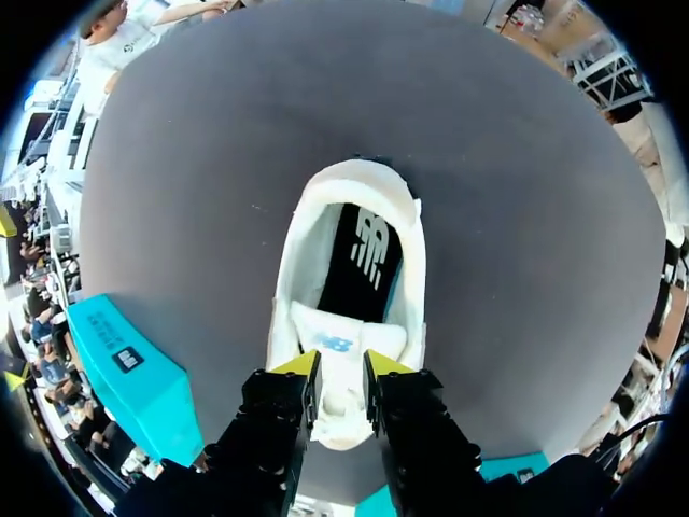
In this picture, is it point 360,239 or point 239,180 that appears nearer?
point 360,239

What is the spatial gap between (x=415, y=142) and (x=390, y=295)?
142mm

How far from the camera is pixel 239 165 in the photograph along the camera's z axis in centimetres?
21.6

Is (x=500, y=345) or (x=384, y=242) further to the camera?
(x=500, y=345)

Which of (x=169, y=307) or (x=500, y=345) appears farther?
(x=169, y=307)

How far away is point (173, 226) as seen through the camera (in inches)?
9.67

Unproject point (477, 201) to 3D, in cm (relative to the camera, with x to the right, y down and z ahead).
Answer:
(12.8, -5.9, 18.4)

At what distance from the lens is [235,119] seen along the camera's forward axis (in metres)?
0.207

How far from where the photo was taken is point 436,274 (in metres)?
0.203

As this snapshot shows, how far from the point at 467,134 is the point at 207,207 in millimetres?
296

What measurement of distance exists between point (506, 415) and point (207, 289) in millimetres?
459

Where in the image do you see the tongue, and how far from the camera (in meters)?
(336, 346), 0.123 meters

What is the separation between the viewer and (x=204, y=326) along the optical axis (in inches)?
10.34

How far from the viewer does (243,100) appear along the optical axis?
0.661 ft

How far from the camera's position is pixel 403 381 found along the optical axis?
0.255ft

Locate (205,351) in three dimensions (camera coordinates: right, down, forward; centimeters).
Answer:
(-20.2, 12.9, 27.2)

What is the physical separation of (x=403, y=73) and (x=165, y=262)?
0.387 metres

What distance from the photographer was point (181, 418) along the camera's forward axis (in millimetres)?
271
